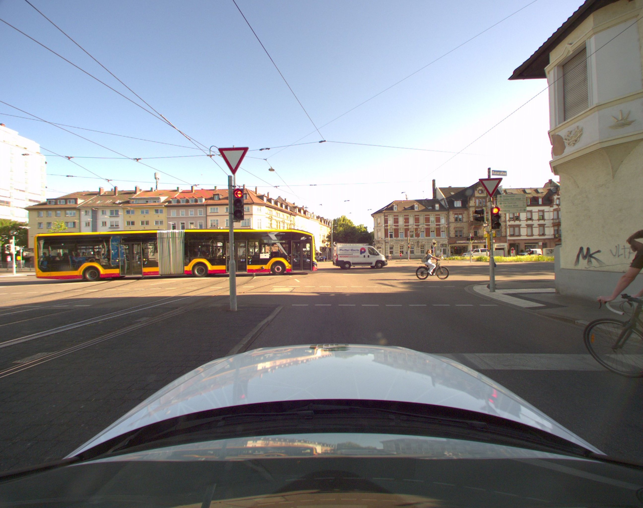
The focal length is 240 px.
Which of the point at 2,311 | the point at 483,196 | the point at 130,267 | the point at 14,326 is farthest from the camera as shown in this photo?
the point at 483,196

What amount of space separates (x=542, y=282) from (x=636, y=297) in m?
9.69

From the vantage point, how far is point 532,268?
19.4 meters

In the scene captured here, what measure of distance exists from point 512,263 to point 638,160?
2312 cm

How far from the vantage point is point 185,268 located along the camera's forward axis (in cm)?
1633

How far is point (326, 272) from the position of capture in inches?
724

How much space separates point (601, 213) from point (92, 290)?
747 inches

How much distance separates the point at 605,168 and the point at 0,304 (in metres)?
18.2

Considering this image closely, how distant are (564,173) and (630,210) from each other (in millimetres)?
2118

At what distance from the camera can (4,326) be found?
16.9 ft

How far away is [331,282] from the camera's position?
39.8ft

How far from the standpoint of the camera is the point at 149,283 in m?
13.2

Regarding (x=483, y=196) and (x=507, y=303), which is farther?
(x=483, y=196)

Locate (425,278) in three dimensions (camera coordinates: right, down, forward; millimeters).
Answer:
(5608, 1455, 13553)

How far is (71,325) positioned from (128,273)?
12.7 metres

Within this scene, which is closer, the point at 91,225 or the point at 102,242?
the point at 102,242

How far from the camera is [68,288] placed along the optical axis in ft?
39.8

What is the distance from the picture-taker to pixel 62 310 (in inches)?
263

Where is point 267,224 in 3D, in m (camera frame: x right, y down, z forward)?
(-14.85, -6.87, 60.62)

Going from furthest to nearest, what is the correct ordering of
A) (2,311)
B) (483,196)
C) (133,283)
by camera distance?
(483,196), (133,283), (2,311)

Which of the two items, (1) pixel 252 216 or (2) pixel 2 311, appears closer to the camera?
(2) pixel 2 311

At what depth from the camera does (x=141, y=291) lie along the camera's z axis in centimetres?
1030

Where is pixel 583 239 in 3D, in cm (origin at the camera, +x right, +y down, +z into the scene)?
(738, -38, 688)
